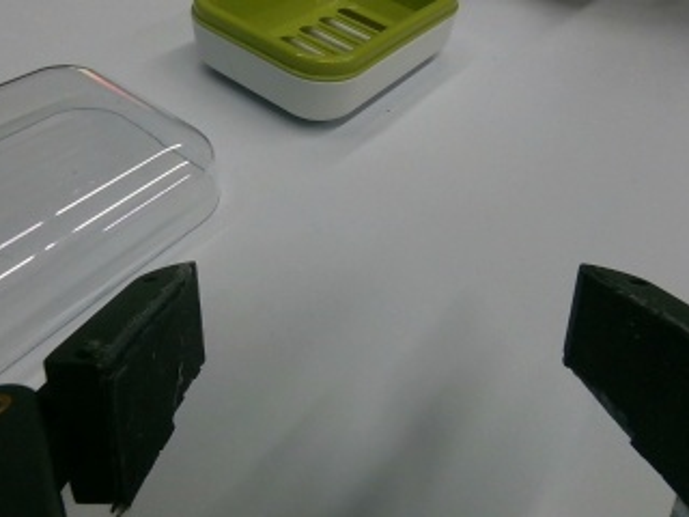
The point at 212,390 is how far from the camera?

14.8 cm

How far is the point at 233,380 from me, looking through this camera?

15.1 cm

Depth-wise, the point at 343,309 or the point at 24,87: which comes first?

the point at 343,309

